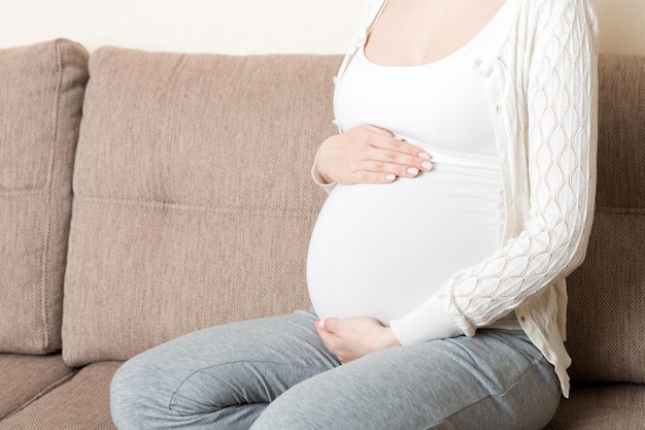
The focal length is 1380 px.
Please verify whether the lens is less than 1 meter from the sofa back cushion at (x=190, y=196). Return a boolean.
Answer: false
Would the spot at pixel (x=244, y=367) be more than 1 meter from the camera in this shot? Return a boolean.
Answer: true
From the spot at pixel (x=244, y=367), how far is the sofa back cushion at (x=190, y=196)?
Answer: 0.48 meters
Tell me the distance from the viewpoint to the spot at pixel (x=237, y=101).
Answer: 2.28 meters
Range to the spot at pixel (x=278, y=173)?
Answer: 2.24 meters
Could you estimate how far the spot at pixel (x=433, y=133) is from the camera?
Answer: 1.87 meters
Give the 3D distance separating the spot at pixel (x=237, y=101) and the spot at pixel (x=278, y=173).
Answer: 0.14 meters
